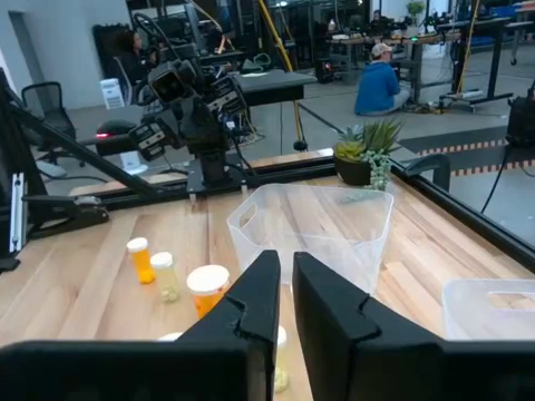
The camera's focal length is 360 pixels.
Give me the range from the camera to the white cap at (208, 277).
15 inches
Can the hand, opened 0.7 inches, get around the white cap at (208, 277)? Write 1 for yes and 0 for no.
0
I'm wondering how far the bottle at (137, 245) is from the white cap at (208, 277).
6 inches
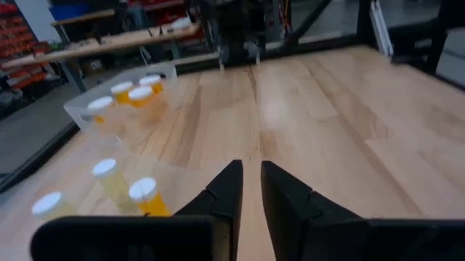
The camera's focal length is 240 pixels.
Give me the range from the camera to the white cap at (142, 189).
9 inches
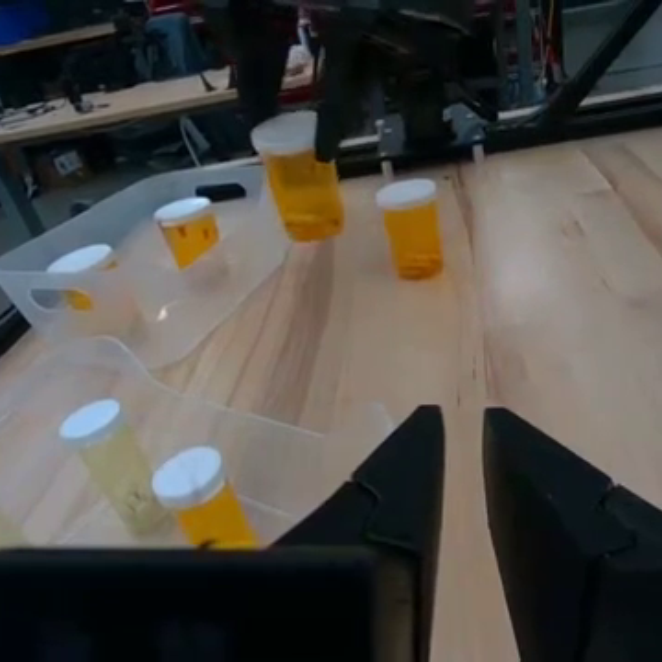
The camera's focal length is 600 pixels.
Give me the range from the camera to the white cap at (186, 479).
9 inches
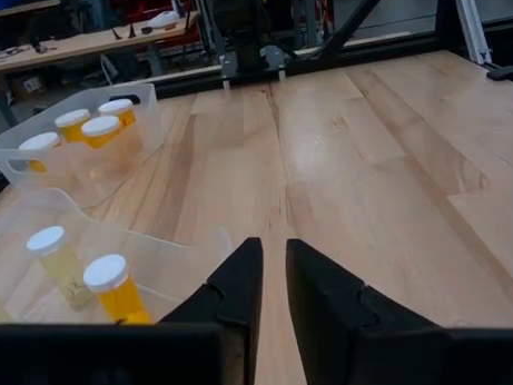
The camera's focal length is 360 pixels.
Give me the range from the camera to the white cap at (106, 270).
9 inches
